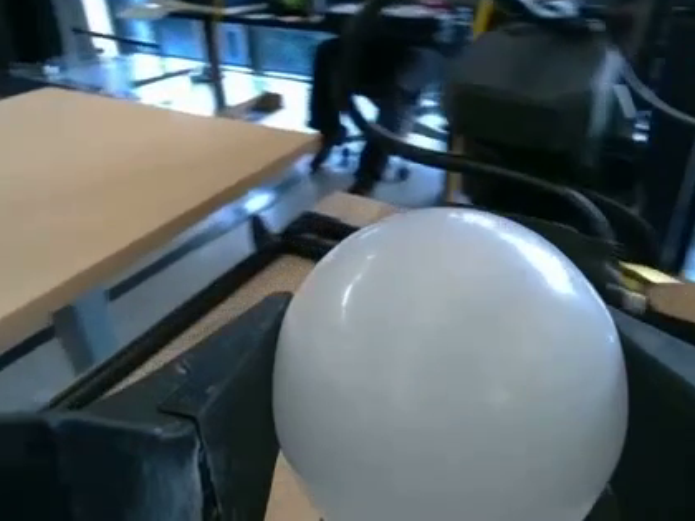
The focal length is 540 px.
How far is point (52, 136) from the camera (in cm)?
90.1
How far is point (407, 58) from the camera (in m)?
2.160
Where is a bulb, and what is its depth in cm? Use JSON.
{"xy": [450, 387], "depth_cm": 7.5}
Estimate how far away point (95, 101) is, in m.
1.071
